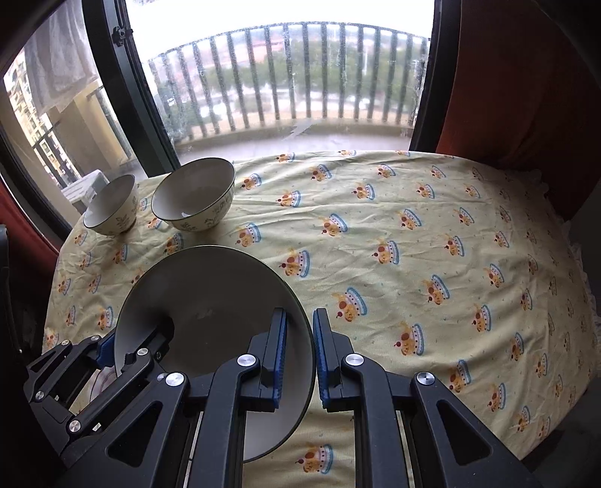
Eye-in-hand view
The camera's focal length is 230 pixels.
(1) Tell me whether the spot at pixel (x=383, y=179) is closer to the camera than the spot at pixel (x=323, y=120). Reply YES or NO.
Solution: YES
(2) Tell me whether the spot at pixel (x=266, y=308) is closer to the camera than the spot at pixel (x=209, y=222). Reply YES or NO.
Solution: YES
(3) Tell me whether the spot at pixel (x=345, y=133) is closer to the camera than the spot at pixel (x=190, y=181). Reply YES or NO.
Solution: NO
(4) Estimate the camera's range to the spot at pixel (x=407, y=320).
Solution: 23.7 centimeters
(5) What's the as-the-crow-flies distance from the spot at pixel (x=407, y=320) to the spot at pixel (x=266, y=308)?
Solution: 18.3 centimeters
